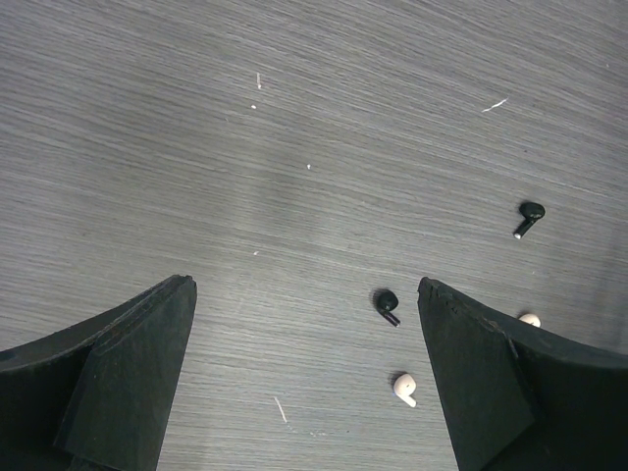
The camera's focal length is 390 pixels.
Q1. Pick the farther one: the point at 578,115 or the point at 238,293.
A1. The point at 578,115

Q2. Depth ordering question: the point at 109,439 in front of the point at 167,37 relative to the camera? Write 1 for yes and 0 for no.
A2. 1

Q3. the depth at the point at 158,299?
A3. About 11.7 cm

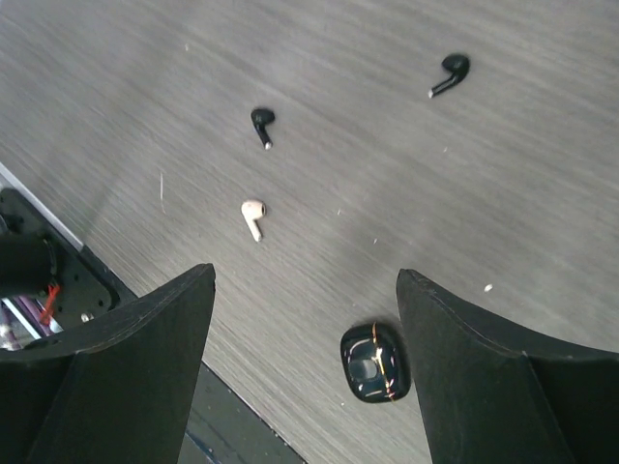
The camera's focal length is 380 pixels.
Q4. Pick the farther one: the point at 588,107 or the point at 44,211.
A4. The point at 44,211

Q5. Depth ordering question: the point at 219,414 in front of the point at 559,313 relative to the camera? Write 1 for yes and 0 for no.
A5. 0

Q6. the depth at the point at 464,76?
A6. About 24.8 cm

